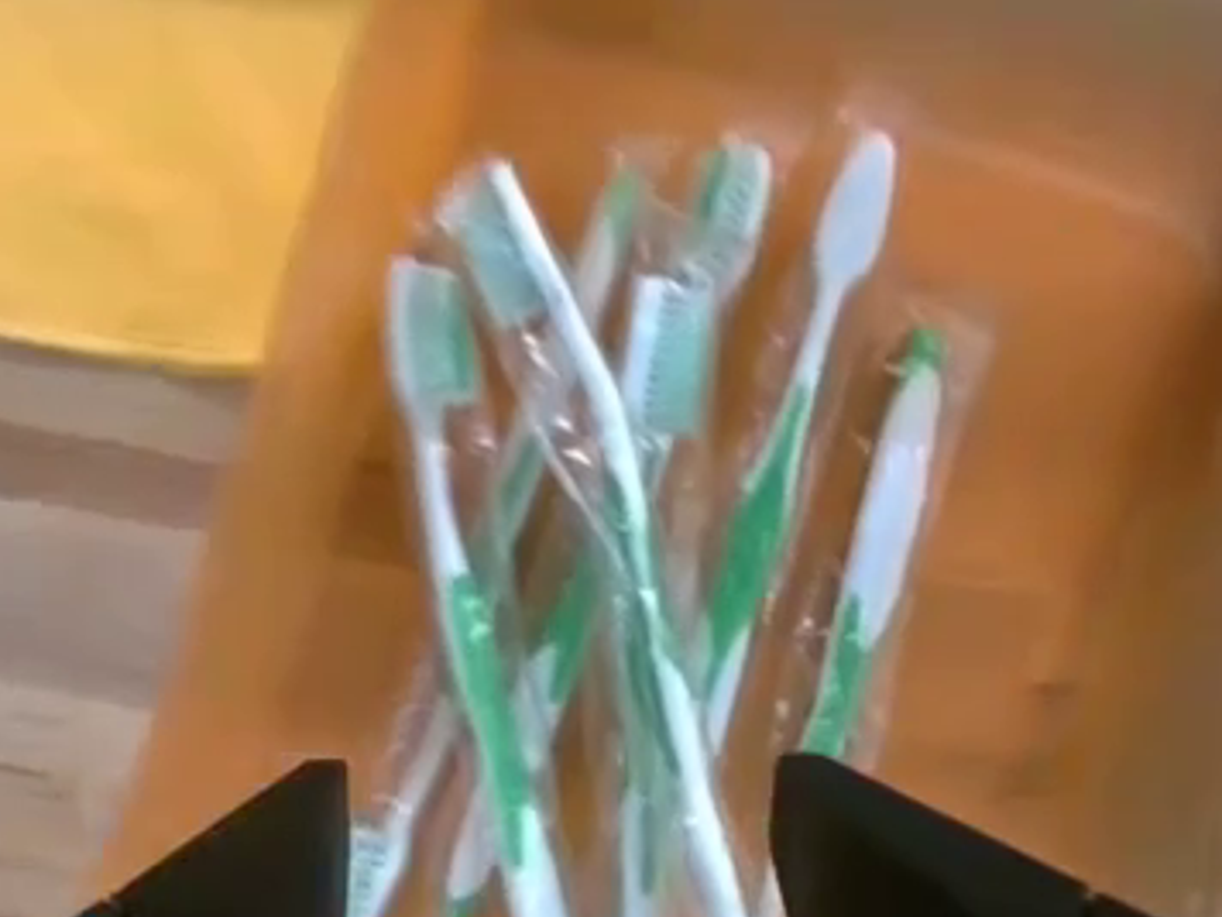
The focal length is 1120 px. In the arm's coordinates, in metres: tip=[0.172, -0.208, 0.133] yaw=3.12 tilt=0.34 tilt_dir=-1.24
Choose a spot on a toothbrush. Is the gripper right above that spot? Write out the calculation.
Toothbrush: at (427, 317)
Spot straight below the gripper: (597, 665)
Gap right in the image ≈ -0.035 m
Gap up in the image ≈ 0.070 m
Image right, in the arm's axes = (cos(yaw), sin(yaw)) = (cos(3.12), sin(3.12)) = (-1.000, 0.022)
Image up, in the arm's axes = (-sin(yaw), cos(yaw)) = (-0.022, -1.000)
Move = gap right · image right + gap up · image up = -0.035 · (-1.000, 0.022) + 0.070 · (-0.022, -1.000) = (0.033, -0.071) m
New position = tip + move = (0.172, -0.208) + (0.033, -0.071) = (0.205, -0.279) m
Distance to move = √(0.033² + (-0.071)²) = 0.078 m
Lined up (within 0.02 m)? 0.078 ≥ 0.02, so no
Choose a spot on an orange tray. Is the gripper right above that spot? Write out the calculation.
Orange tray: at (1220, 170)
Spot straight below the gripper: (597, 665)
Gap right in the image ≈ 0.123 m
Gap up in the image ≈ 0.101 m
Image right, in the arm's axes = (cos(yaw), sin(yaw)) = (cos(3.12), sin(3.12)) = (-1.000, 0.022)
Image up, in the arm's axes = (-sin(yaw), cos(yaw)) = (-0.022, -1.000)
Move = gap right · image right + gap up · image up = 0.123 · (-1.000, 0.022) + 0.101 · (-0.022, -1.000) = (-0.125, -0.098) m
New position = tip + move = (0.172, -0.208) + (-0.125, -0.098) = (0.047, -0.306) m
Distance to move = √((-0.125)² + (-0.098)²) = 0.159 m
Lined up (within 0.02 m)? 0.159 ≥ 0.02, so no
